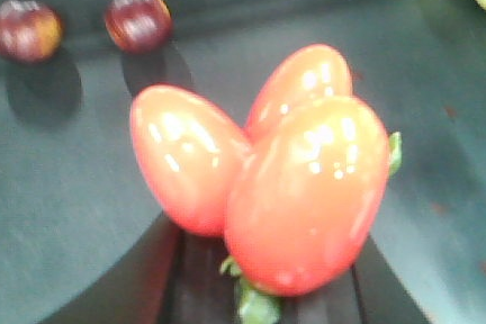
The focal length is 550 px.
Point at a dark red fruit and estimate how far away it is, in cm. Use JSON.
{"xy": [137, 18], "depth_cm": 53.7}
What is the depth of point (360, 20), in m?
0.623
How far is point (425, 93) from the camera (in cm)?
55.9
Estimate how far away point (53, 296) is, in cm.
42.0
